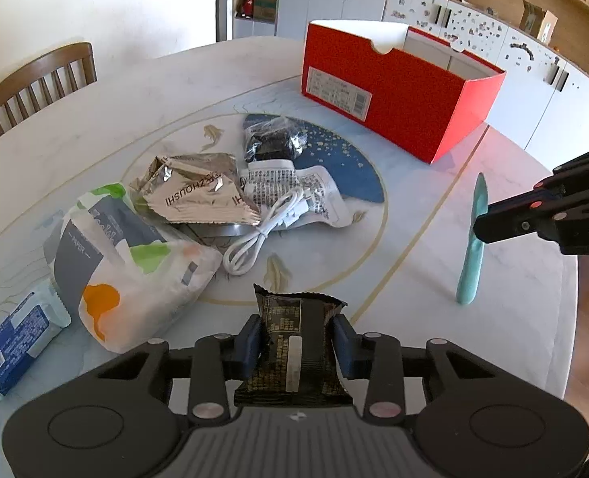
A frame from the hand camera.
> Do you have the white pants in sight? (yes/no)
No.
> Pixel [260, 142] and pixel [467, 333]: which is further from the camera?
Pixel [260, 142].
> Between pixel [264, 14] and pixel [183, 168], what's the distance (mm)? No need to be exact.
2727mm.
